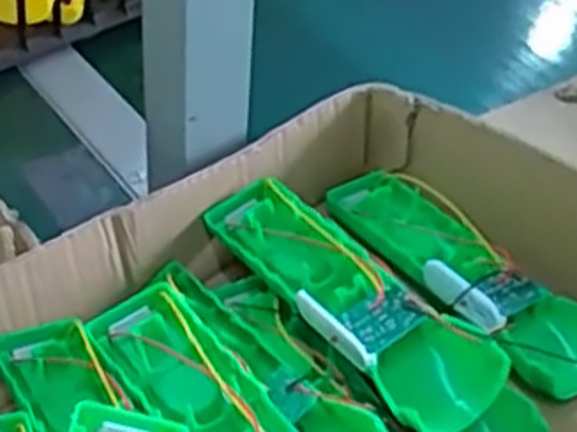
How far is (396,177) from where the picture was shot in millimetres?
572

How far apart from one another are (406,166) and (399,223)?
3.5cm

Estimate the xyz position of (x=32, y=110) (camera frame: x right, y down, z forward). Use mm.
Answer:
(-170, -70, 685)

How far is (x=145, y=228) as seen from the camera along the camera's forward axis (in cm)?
49.3

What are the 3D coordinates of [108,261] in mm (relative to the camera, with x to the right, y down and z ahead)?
(-84, 21, 486)

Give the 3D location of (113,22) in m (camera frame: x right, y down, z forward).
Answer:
(-0.124, -0.137, 0.737)

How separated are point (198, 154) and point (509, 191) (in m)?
0.162

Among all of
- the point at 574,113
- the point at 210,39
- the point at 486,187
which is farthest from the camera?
the point at 574,113

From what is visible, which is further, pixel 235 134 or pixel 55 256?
pixel 235 134

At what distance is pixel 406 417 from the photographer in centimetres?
42.6

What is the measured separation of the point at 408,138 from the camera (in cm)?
57.6

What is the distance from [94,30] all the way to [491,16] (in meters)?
0.775

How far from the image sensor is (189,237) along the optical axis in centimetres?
52.1

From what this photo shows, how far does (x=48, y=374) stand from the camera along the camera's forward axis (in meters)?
0.427

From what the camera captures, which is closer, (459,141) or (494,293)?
(494,293)

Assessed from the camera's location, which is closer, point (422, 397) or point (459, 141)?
point (422, 397)

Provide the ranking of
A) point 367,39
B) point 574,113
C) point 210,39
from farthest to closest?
point 367,39 → point 574,113 → point 210,39

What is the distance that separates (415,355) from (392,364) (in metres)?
0.011

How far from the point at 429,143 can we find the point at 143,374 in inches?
8.81

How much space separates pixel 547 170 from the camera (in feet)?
1.754

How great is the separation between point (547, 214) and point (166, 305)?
0.210 m

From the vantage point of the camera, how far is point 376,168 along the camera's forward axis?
586 millimetres

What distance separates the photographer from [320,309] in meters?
0.455
